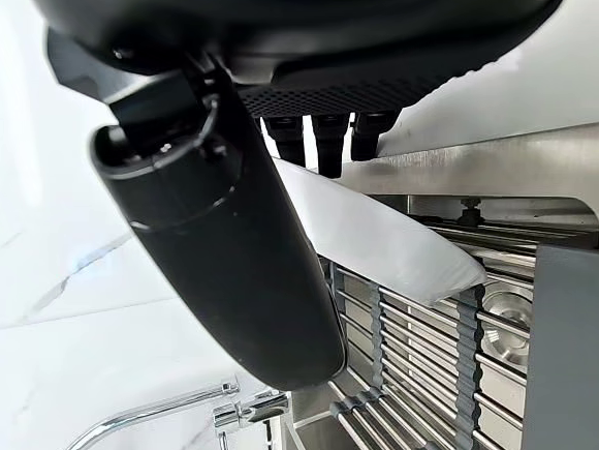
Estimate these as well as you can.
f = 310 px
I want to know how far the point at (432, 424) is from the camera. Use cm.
25.3
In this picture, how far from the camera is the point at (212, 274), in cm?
6.1
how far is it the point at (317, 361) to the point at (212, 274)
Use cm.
3.9
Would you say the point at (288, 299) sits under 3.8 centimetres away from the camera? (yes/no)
No.
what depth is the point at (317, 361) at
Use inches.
3.2
